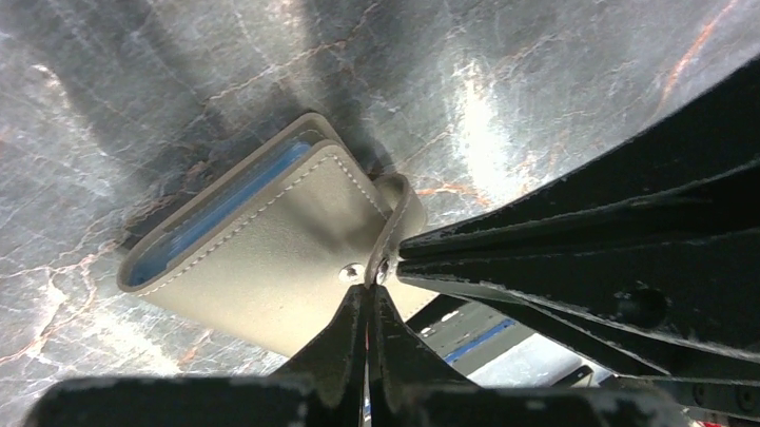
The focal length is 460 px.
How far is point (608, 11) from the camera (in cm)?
16.1
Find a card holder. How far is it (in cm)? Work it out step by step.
Location: (250, 263)
Endpoints: (196, 320), (354, 160)
Span in pixels = √((354 − 196)² + (320 − 160)²) = 225 px
Real span ≈ 6.8 cm
Distance from the camera = focal length × real span ÷ span in pixels = 460 × 6.8 ÷ 225 = 13.9 cm
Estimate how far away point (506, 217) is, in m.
0.119
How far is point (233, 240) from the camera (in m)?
0.123
